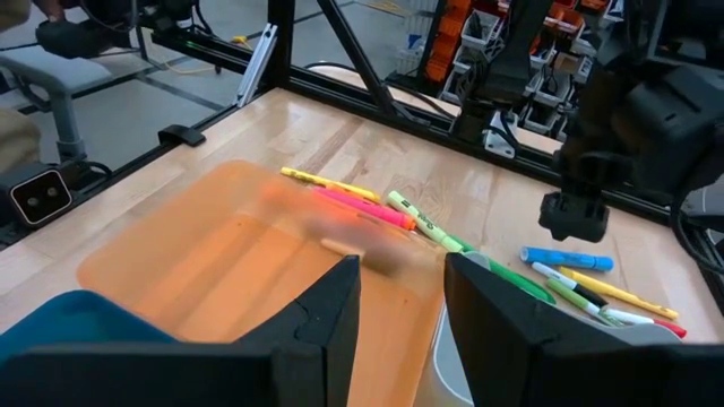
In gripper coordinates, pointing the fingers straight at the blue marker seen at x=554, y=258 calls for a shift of 22.2 cm right and 16.0 cm down.
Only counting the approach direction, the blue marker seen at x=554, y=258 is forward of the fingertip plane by 29.9 cm.
